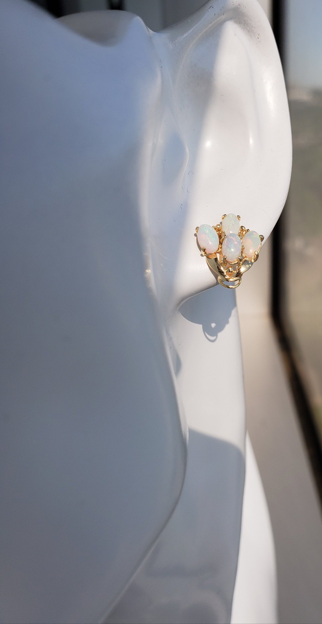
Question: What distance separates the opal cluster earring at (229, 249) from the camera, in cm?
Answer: Approximately 14.4 cm.

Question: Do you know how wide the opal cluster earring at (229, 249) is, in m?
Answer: About 0.013 m across.

